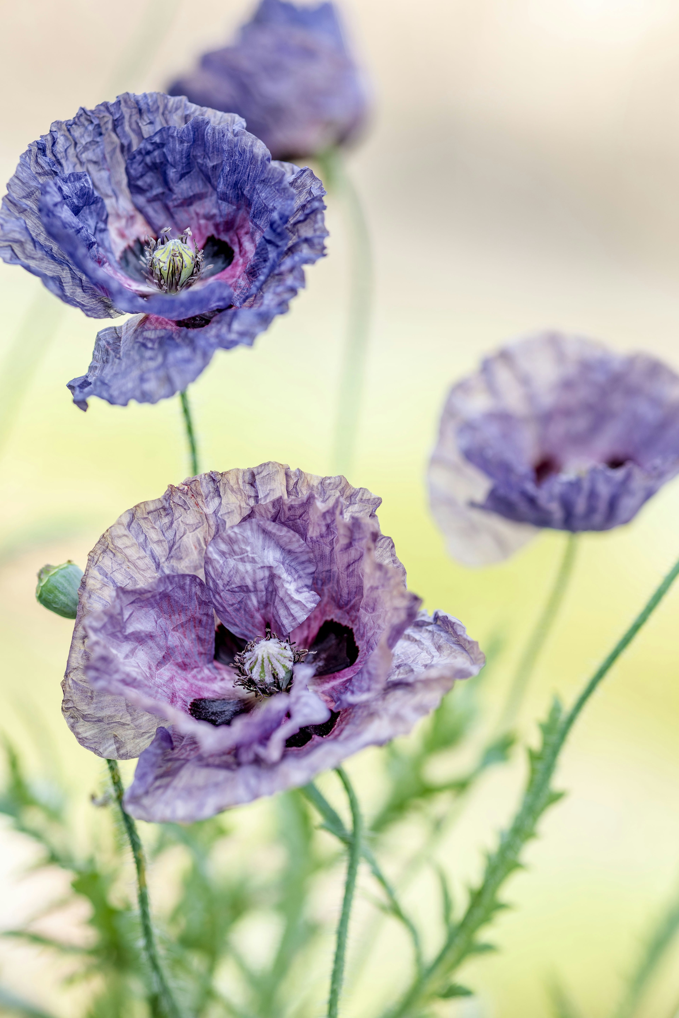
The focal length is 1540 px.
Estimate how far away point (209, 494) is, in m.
0.273
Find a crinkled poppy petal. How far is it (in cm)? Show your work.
Location: (351, 731)
Endpoints: (131, 813), (479, 652)
Size in pixels = √((479 - 131)² + (813 - 652)²) = 383 px
Physical size ≈ 6.2 cm
Distance from the camera = focal length · physical size / size in pixels = 1540 · 6.2 / 383 = 24.9 cm
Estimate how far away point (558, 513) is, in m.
0.339
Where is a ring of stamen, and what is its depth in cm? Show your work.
Location: (267, 665)
Endpoints: (236, 685), (295, 646)
Size in pixels = √((295 - 236)² + (685 - 646)²) = 71 px
Physical size ≈ 1.3 cm
Distance from the camera = focal length · physical size / size in pixels = 1540 · 1.3 / 71 = 28.2 cm
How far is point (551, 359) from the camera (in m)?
0.390
